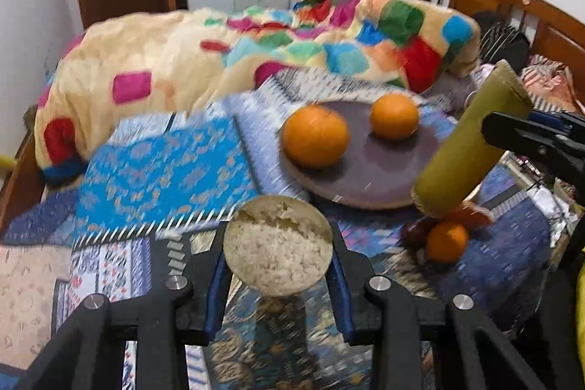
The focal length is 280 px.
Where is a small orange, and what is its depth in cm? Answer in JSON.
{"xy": [315, 136], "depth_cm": 26.7}
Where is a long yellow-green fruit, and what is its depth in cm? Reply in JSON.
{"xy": [464, 158], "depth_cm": 14.4}
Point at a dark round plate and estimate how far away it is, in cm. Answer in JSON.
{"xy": [374, 175], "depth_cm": 29.2}
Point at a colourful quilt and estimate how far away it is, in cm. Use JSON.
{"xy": [134, 65], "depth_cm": 56.8}
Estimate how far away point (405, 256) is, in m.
0.220
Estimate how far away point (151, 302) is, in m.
0.066
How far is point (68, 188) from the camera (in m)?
0.512
